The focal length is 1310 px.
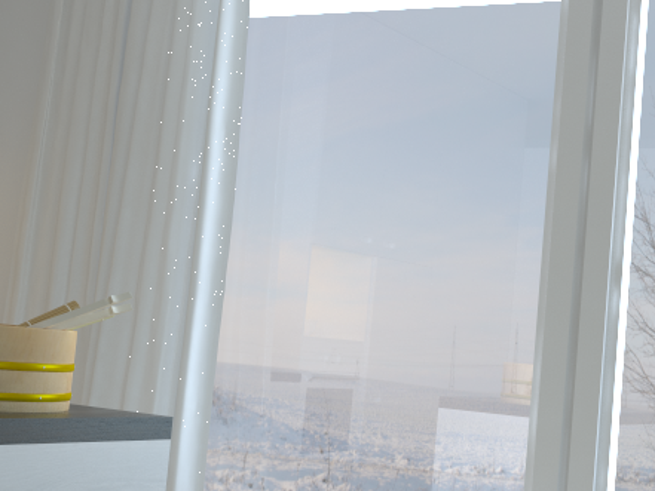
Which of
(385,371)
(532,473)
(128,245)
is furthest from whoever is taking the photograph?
(128,245)

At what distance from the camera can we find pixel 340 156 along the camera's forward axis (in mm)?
3564

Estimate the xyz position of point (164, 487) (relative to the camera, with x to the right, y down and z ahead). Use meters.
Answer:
(-0.29, 0.43, 2.35)

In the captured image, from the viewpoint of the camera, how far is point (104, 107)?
381cm

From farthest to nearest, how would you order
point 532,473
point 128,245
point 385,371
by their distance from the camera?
1. point 128,245
2. point 385,371
3. point 532,473

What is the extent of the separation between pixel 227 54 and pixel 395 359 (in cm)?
96

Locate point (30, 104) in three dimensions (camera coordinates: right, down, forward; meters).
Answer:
(-0.90, -0.43, 4.06)

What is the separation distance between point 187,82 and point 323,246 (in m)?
0.59

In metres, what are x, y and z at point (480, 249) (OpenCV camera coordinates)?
(0.39, 0.01, 3.31)

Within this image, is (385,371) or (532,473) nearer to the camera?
(532,473)

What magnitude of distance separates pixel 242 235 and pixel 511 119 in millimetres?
859

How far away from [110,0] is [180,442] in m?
1.30

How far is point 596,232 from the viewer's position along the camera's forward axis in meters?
3.12

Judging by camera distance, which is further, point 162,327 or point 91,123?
point 91,123

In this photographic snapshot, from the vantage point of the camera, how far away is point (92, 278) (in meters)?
3.73

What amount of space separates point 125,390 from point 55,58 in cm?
105

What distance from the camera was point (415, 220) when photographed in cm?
342

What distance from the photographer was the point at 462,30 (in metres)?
3.41

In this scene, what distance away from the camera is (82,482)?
2167mm

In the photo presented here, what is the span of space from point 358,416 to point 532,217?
2.30 ft

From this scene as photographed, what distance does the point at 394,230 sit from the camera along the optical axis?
136 inches

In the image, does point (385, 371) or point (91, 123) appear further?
point (91, 123)

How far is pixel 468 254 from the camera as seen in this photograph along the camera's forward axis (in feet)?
10.9
